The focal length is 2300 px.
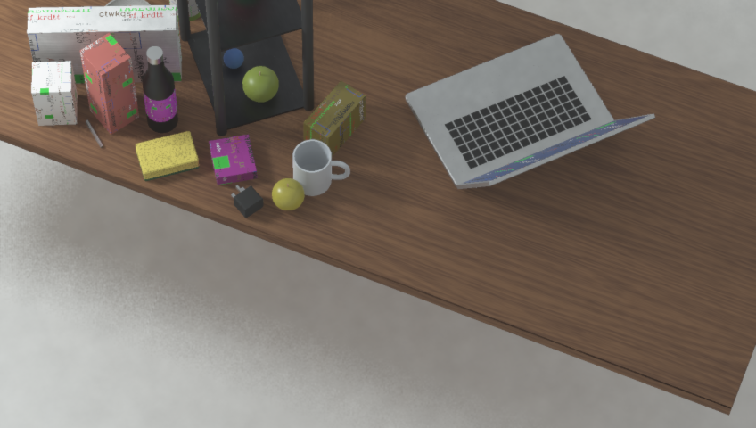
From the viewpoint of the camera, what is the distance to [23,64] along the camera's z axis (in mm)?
4511

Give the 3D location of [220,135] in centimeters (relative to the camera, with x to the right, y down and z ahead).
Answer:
(-30.3, -15.2, 443.1)

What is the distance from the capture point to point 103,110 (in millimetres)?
4374

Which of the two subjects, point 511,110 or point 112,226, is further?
point 112,226

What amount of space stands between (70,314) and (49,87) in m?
0.746

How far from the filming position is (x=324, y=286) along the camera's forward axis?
4981 millimetres

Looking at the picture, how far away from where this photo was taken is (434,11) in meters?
4.590

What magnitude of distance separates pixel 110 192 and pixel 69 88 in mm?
769

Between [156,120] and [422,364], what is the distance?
86.9 centimetres

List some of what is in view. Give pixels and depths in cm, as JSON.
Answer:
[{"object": "box", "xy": [233, 160], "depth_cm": 437.6}, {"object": "ball", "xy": [234, 58], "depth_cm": 447.6}]

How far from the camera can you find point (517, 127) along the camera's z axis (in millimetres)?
4441

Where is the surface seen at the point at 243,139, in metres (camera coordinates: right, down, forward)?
(-0.256, -0.142, 4.400)

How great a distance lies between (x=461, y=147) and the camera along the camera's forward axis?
441.6 cm

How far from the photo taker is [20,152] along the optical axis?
5139 millimetres

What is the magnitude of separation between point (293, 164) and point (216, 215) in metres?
0.178

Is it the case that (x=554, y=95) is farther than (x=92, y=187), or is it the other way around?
(x=92, y=187)

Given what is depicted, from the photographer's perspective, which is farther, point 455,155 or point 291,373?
point 291,373

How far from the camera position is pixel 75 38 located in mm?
4356
